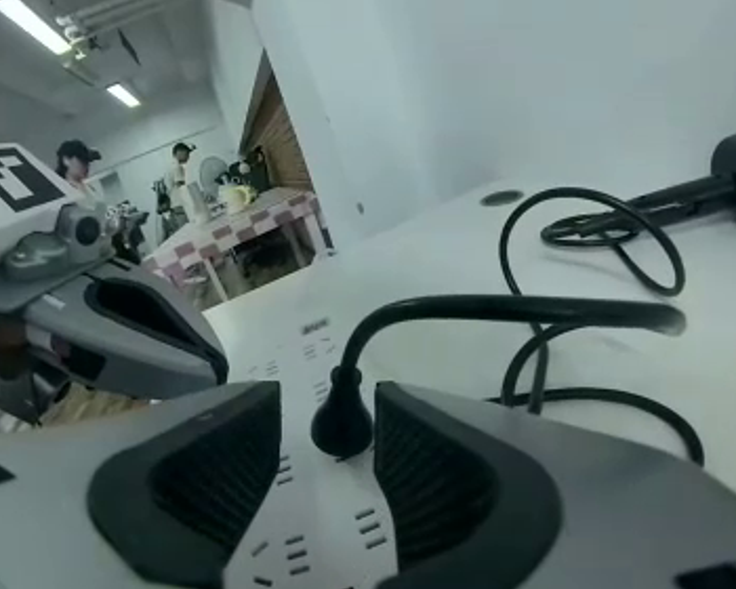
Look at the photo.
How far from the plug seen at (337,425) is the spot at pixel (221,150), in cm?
about 535.5 centimetres
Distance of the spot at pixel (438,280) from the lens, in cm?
about 32.3 centimetres
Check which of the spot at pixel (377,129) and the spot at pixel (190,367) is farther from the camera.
the spot at pixel (377,129)
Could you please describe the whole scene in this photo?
Two gripper jaws with dark ribbed pads are around a black plug on a cord, above a white strip with slots on a white table. More black cord loops across the table towards a dark object at the right, and another grey gripper-like device is at the left. In the background, people wearing caps are near a table with a checkered cover.
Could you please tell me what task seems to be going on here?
A black plug appears to be being put into or taken out of a white power strip.
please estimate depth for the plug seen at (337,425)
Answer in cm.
about 14.3 centimetres
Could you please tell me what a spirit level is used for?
A spirit level is used to check whether a surface is perfectly horizontal or vertical.
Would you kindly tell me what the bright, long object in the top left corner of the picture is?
It is a ceiling light.
